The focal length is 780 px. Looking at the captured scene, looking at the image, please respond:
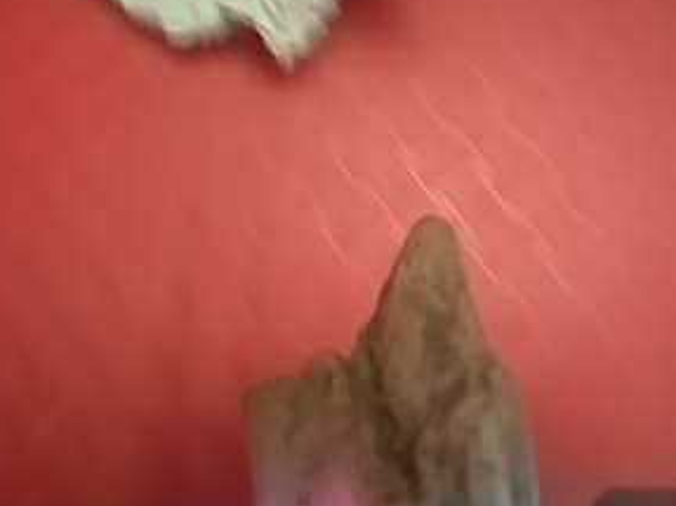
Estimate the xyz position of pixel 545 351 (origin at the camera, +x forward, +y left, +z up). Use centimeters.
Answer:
(11.7, -3.1, -1.5)

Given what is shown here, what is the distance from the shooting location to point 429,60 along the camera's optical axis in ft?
0.396

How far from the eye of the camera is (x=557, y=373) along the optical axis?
0.116 meters

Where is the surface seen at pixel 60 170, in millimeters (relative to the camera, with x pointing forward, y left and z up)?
(120, 42, 13)

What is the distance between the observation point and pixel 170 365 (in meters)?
0.117

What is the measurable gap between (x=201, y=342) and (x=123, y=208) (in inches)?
0.93

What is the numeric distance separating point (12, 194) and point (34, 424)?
0.035m

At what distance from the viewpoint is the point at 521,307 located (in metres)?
0.117

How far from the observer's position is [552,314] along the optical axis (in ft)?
0.384

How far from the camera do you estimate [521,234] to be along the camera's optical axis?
118 millimetres

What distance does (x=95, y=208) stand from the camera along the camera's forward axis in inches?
4.71

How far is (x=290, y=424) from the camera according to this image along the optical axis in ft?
0.317

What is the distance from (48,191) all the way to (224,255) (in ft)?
0.094

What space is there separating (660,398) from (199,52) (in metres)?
0.089

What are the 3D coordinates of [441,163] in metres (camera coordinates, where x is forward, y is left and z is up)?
(0.119, -0.016, 0.014)

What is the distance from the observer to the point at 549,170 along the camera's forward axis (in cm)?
11.9

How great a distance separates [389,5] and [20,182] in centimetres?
6.3
